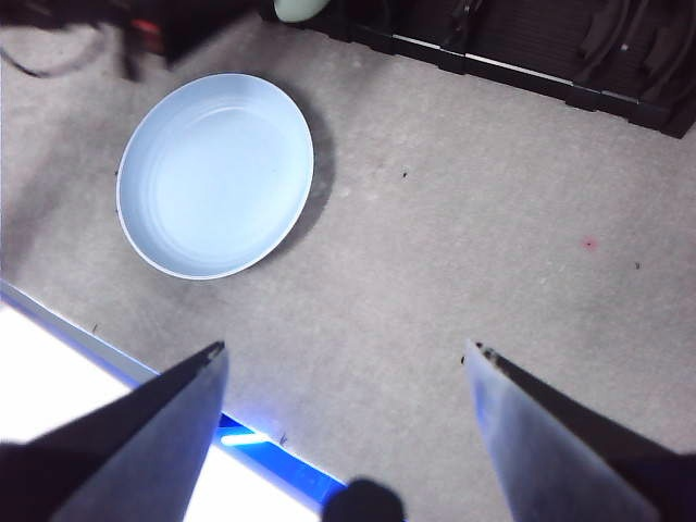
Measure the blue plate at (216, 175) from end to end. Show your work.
Real size ≈ 20.0 cm
Opposite edges: (138, 253), (292, 99)
Apparent size = sqrt((292 - 138)^2 + (253 - 99)^2) = 218 px
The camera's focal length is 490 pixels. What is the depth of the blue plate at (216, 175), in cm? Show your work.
Distance from the camera = focal length * real size / apparent size = 490 * 20.0 / 218 = 45.0 cm
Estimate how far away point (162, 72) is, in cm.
52.3
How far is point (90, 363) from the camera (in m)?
0.47
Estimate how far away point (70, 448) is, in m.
0.07
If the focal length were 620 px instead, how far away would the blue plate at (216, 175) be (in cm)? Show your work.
Distance from the camera = focal length * real size / apparent size = 620 * 20.0 / 218 = 56.9 cm
